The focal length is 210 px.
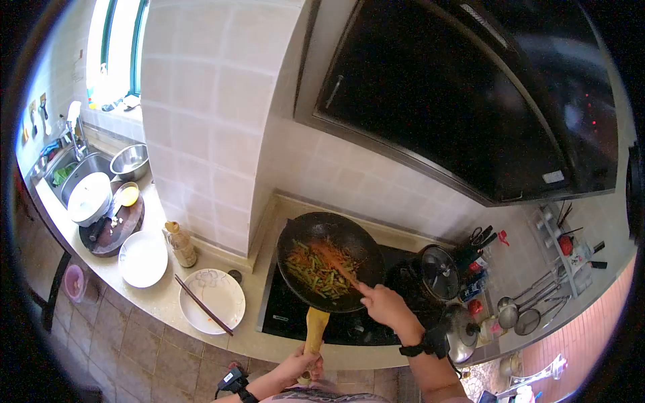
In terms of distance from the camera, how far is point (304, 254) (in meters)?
0.595

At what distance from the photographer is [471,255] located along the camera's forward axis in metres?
0.750

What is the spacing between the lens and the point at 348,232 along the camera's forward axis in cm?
69.8

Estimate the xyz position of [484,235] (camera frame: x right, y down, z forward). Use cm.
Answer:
(72.9, 18.9, 73.8)

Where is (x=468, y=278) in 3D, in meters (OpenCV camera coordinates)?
(0.640, 0.380, 0.719)

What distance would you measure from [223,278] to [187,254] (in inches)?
5.00

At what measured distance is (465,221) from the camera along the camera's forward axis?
0.791m

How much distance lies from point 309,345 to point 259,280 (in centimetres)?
28.9

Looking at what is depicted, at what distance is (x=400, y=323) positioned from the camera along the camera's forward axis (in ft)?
0.984

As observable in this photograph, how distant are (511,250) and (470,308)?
0.371m

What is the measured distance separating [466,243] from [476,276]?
17.5cm

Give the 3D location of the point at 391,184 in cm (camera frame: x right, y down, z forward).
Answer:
(24.1, -3.8, 74.9)

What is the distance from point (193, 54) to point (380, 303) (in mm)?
529

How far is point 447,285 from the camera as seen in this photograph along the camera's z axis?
28.31 inches

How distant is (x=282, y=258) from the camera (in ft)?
1.864

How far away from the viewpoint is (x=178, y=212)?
48.8 cm

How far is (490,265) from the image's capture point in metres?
0.721

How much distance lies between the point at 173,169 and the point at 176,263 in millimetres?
303
